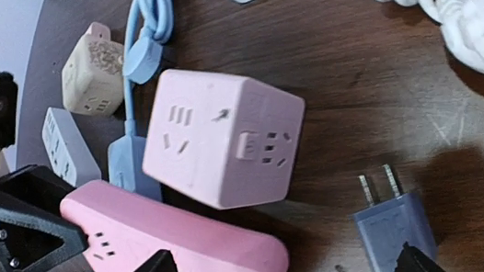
To avoid the beige cube @ 93,73, the gripper should sidestep right.
Toward the small blue-grey adapter, the beige cube @ 93,73 must move in the image in this vertical direction: down.
Pushing the beige cube @ 93,73 to the small blue-grey adapter moves it, in depth from the camera, closer
In the image, the pink cube socket is, relative to the beige cube @ 93,73, on the right.
